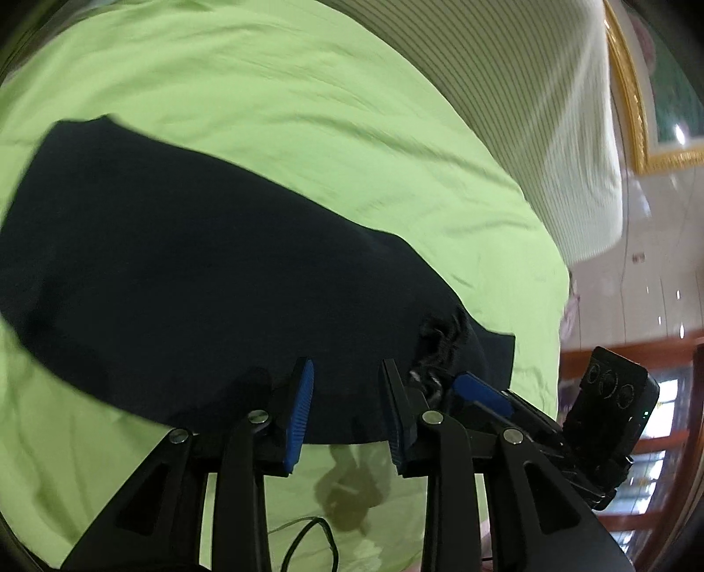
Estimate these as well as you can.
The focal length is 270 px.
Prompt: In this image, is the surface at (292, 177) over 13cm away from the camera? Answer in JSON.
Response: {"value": true}

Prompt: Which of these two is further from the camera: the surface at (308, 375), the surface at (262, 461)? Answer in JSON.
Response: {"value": "surface at (308, 375)"}

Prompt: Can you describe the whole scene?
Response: A dark piece of cloth, possibly a garment, lies spread on a light green sheet, with a pale ribbed fabric surface beyond it. Two black gripper jaws with blue pads reach in from the bottom, and another dark gripper-like device is at the lower right. In the background at the right are a gold picture frame, a shiny tiled surface and reddish-brown wooden framing.

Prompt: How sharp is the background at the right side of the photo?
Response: The background on the right is somewhat blurry and out of focus.

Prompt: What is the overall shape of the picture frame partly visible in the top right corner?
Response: Rectangular, with straight edges

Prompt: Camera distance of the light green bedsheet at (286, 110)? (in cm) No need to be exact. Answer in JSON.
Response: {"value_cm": 18}

